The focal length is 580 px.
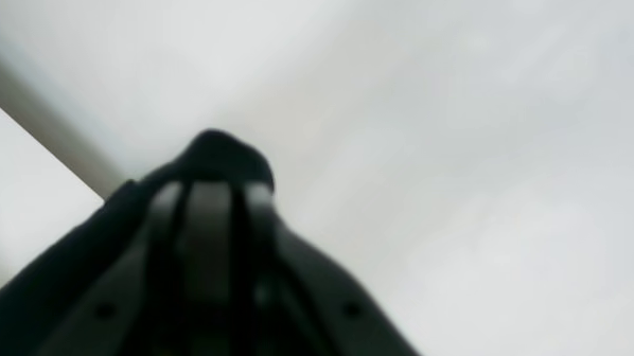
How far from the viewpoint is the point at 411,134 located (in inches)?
20.94

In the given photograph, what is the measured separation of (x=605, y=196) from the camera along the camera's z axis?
50.5 cm

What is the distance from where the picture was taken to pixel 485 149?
519 millimetres

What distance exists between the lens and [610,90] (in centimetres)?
47.2

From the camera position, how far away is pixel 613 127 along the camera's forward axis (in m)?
0.48

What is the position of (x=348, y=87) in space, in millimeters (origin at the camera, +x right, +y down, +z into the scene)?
(24, -77, 531)

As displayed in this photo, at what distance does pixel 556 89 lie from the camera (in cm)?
48.4

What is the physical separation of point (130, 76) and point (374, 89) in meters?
0.25

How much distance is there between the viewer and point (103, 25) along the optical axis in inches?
22.73

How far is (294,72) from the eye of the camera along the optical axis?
54.0 cm

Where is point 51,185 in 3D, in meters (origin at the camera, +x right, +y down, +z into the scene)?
(-0.279, 0.007, 0.580)

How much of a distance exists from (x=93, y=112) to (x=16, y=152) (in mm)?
98

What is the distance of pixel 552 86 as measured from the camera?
48.4 centimetres

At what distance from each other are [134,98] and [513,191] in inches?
14.95

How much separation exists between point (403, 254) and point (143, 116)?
1.005 ft

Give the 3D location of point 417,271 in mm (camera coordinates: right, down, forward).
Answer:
(97, 95, 595)

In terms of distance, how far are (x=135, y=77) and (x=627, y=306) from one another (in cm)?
50.7

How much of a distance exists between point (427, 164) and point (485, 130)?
5.5 centimetres
